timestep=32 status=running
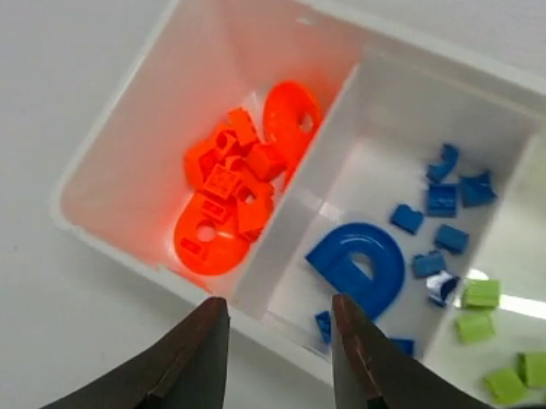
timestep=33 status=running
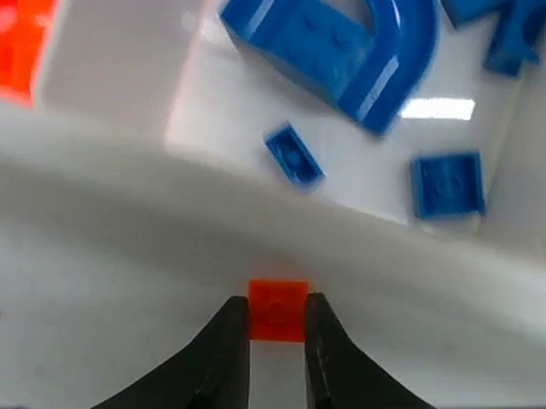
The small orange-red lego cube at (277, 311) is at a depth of 143 mm.
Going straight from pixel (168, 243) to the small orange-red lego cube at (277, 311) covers 37 mm.
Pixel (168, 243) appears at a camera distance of 157 mm.
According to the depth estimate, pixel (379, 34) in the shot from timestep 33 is 137 mm from the camera.
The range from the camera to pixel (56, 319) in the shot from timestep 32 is 341 mm.
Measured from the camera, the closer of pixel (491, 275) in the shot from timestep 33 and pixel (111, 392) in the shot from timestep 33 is pixel (491, 275) in the shot from timestep 33.
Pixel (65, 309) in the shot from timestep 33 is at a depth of 159 mm.
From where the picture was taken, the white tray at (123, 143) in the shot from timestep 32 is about 278 mm away.
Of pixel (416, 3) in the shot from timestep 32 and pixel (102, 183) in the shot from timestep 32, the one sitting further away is pixel (416, 3) in the shot from timestep 32.
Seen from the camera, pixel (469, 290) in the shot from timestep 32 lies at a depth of 273 mm.
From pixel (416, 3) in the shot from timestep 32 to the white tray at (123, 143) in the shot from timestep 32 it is 197 mm.
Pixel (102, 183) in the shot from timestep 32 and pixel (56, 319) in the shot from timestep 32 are 111 mm apart.
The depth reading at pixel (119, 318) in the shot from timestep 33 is 157 mm.
